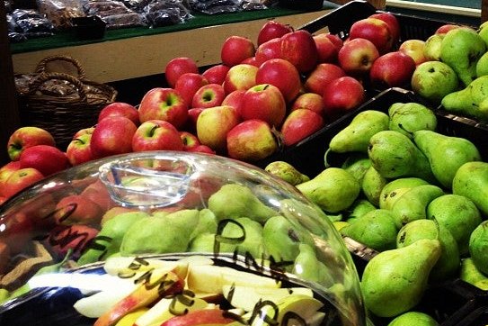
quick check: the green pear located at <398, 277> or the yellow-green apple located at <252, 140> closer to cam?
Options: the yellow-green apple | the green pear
the green pear
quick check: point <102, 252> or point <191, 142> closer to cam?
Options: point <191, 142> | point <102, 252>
point <102, 252>
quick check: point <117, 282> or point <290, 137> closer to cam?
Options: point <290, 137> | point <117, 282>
point <117, 282>
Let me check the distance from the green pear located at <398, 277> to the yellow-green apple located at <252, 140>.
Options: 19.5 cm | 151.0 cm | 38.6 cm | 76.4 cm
38.6 cm
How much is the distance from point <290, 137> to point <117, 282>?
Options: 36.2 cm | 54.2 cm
54.2 cm
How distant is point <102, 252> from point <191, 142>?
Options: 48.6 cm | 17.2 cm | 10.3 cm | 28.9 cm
48.6 cm
